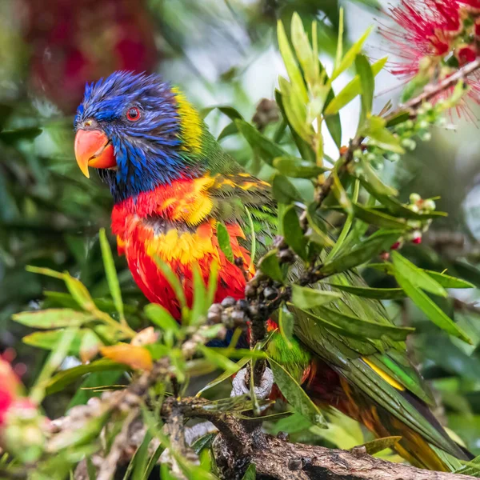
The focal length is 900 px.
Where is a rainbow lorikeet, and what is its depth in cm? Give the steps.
Position in the image: (184, 235)
Opposite edges: (85, 94), (446, 469)
Size in pixels = √((446 - 85)² + (469 - 94)²) = 521 px
Actual size ≈ 25.4 cm
Distance from the camera = focal length × actual size / size in pixels = 900 × 25.4 / 521 = 43.9 cm
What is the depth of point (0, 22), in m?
0.554
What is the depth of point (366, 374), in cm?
42.4
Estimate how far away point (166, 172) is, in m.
0.443
